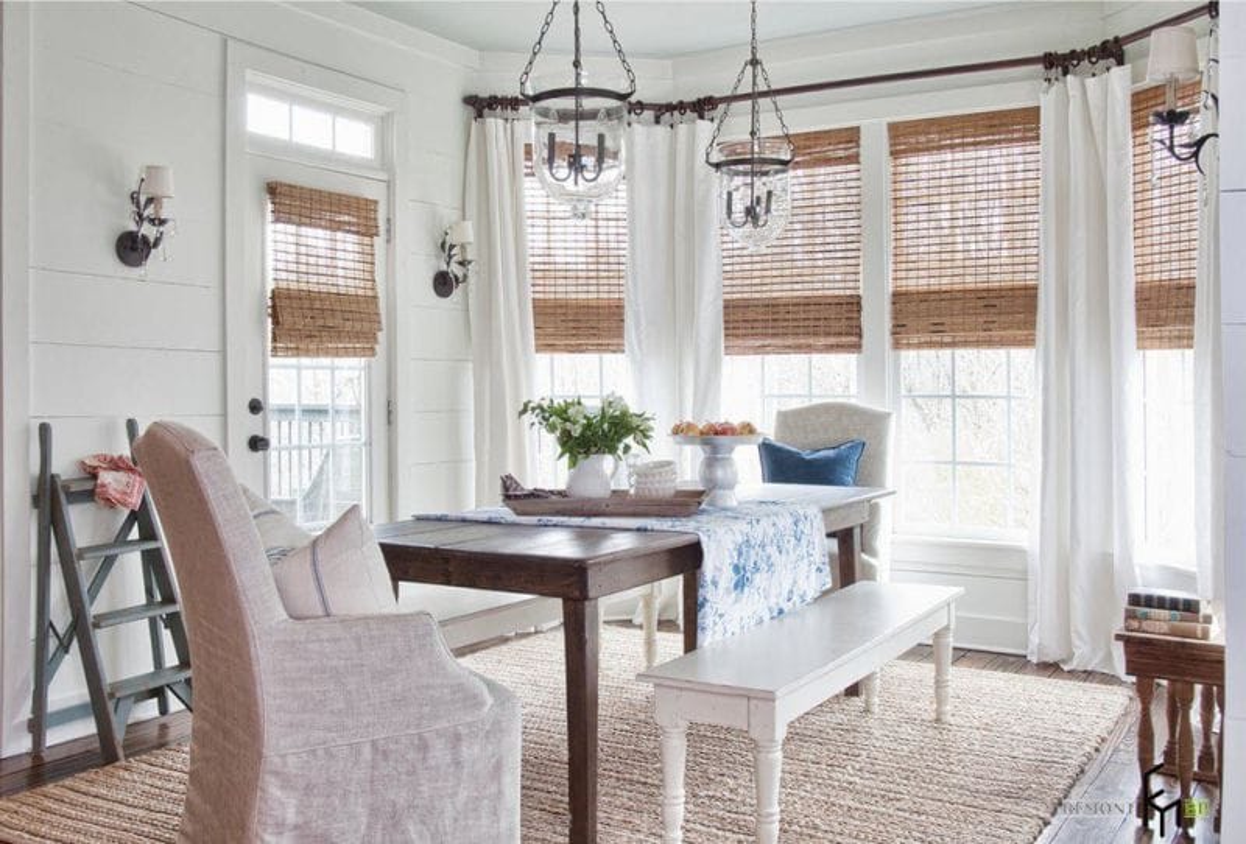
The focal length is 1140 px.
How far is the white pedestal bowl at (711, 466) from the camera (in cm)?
363.3
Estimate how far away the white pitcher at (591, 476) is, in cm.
349.8
